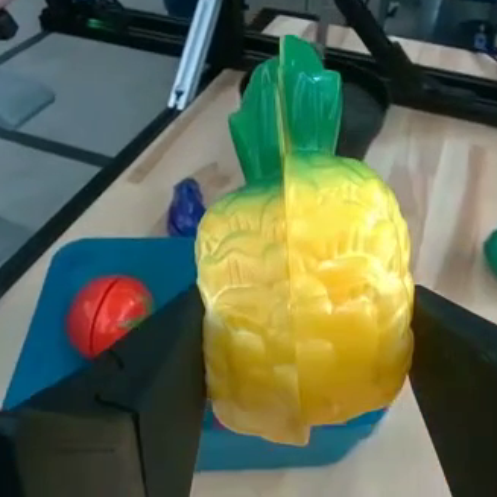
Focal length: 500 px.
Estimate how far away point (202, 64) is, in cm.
56.0
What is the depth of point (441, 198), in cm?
45.0
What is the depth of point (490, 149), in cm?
50.9
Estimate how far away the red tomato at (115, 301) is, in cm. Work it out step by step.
Physical size ≈ 5.3 cm
Opposite edges: (70, 340), (141, 280)
Size in the image = sqrt((141 - 70)^2 + (340 - 280)^2) = 93 px
Distance = focal length * physical size / size in the image = 500 * 5.3 / 93 = 28.5 cm
